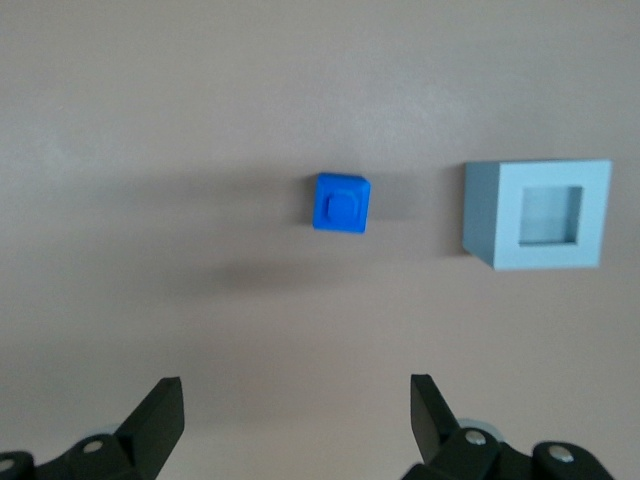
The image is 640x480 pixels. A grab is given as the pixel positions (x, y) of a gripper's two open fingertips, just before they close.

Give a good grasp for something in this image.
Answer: [[303, 198], [376, 206]]

